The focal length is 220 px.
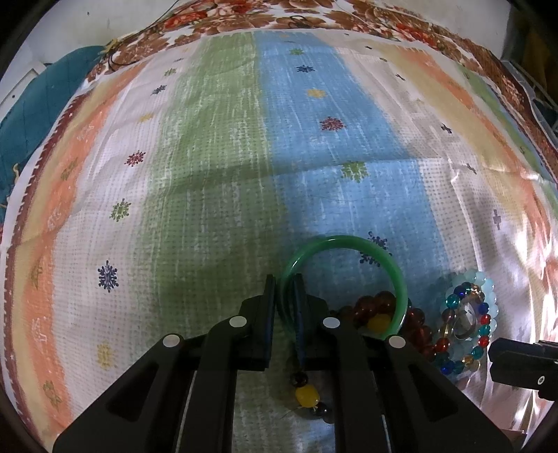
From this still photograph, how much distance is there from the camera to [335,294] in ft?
0.390

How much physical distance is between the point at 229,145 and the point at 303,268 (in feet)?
0.369

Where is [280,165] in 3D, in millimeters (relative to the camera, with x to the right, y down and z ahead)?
(-1, -47, 152)

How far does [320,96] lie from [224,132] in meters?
0.105

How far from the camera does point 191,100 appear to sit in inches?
7.44

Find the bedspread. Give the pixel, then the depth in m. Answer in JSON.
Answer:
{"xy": [209, 174], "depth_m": 0.150}

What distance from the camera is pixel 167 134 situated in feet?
0.557

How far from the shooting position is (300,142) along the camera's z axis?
0.160 m

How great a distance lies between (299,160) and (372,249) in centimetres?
8.3

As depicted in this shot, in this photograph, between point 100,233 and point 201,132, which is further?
point 201,132

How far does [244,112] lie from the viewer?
0.177 m

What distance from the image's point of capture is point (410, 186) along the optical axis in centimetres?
14.1

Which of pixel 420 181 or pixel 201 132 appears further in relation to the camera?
pixel 201 132

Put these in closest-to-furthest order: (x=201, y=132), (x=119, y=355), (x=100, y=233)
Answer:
(x=119, y=355) < (x=100, y=233) < (x=201, y=132)

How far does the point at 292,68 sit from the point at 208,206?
0.208 m

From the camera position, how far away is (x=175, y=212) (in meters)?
0.139

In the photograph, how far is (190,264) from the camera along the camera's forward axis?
124mm

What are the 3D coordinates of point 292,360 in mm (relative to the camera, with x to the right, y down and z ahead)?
(5, 71, 102)
